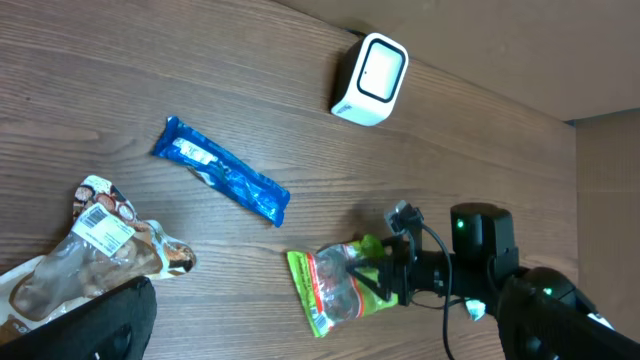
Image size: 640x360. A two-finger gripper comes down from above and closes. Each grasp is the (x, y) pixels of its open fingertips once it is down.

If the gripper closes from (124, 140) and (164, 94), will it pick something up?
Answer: No

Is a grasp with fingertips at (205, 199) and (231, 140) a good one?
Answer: Yes

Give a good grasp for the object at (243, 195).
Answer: [[212, 196], [239, 152]]

